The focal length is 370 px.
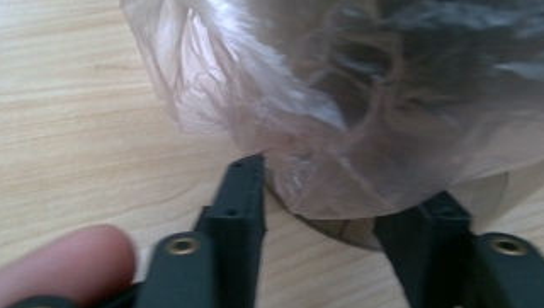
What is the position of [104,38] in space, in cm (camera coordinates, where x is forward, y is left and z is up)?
(23.0, 10.1, 7.0)

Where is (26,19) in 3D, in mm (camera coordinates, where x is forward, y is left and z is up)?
(236, 151, 83)

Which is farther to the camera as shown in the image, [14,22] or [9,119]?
[14,22]

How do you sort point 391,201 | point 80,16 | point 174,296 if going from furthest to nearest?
1. point 80,16
2. point 391,201
3. point 174,296

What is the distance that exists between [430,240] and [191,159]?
0.128 m

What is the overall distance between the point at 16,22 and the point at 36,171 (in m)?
0.119

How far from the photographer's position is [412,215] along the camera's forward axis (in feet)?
0.267

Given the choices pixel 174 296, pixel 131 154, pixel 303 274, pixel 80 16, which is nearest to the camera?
pixel 174 296

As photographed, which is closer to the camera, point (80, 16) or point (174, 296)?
point (174, 296)

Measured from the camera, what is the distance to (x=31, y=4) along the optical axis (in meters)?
0.246

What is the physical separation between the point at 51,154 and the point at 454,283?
0.175 metres

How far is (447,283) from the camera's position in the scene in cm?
7.6

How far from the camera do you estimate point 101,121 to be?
189 mm

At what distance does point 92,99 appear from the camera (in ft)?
0.650

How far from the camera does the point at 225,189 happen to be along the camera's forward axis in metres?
0.087

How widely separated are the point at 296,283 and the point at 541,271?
9.7 centimetres

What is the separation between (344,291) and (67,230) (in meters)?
0.115

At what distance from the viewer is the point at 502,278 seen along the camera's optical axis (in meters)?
0.059

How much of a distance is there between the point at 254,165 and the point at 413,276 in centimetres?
4.8

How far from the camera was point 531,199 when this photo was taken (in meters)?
0.178

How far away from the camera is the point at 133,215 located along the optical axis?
0.522 feet

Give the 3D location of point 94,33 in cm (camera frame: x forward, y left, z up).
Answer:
(23.2, 10.8, 7.4)

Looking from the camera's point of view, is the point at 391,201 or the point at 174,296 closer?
the point at 174,296
